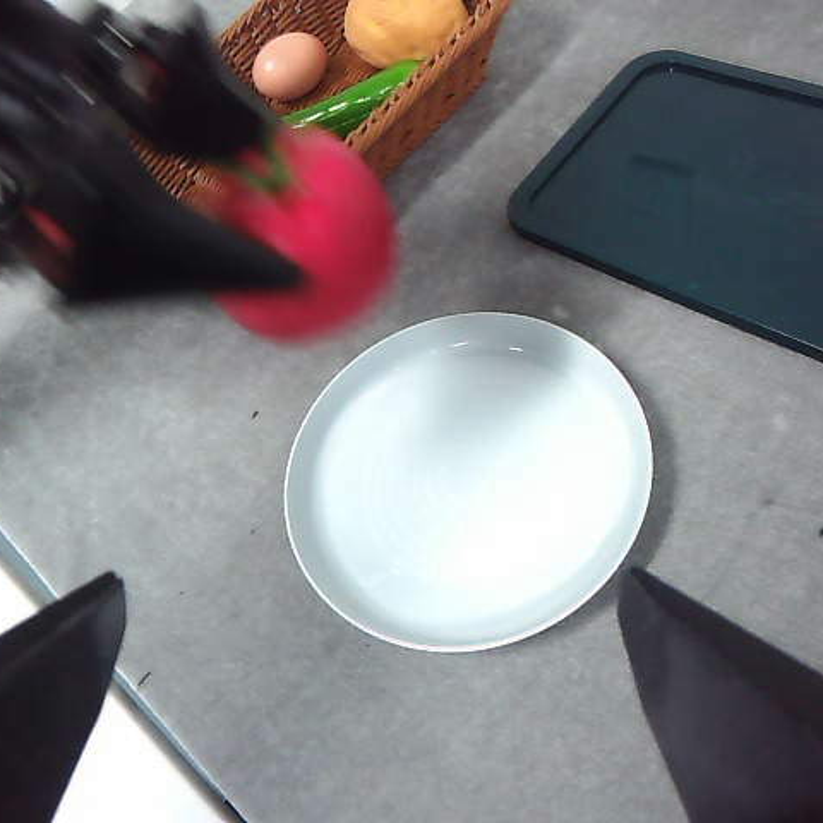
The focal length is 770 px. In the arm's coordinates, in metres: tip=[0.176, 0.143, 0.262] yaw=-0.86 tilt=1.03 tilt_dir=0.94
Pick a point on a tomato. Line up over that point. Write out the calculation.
Tomato: pixel (307, 232)
Spot straight below the gripper: (582, 818)
Gap right in the image ≈ -0.042 m
Gap up in the image ≈ 0.151 m
Image right, in the arm's axes = (cos(yaw), sin(yaw)) = (cos(-0.86), sin(-0.86)) = (0.652, -0.758)
Image up, in the arm's axes = (-sin(yaw), cos(yaw)) = (0.758, 0.652)
Move = gap right * image right + gap up * image up = -0.042 * (0.652, -0.758) + 0.151 * (0.758, 0.652) = (0.087, 0.130) m
Goal = tip + move = (0.176, 0.143) + (0.087, 0.130) = (0.263, 0.273) m
Distance to move = sqrt(0.087^2 + 0.130^2) = 0.156 m
Lined up before moving (within 0.02 m)? 0.156 >= 0.02, so no
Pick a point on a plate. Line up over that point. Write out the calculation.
Plate: pixel (470, 480)
Spot straight below the gripper: (582, 818)
Gap right in the image ≈ -0.031 m
Gap up in the image ≈ 0.153 m
Image right, in the arm's axes = (cos(yaw), sin(yaw)) = (cos(-0.86), sin(-0.86)) = (0.652, -0.758)
Image up, in the arm's axes = (-sin(yaw), cos(yaw)) = (0.758, 0.652)
Move = gap right * image right + gap up * image up = -0.031 * (0.652, -0.758) + 0.153 * (0.758, 0.652) = (0.096, 0.123) m
Goal = tip + move = (0.176, 0.143) + (0.096, 0.123) = (0.272, 0.266) m
Distance to move = sqrt(0.096^2 + 0.123^2) = 0.156 m
Lined up before moving (within 0.02 m)? 0.156 >= 0.02, so no
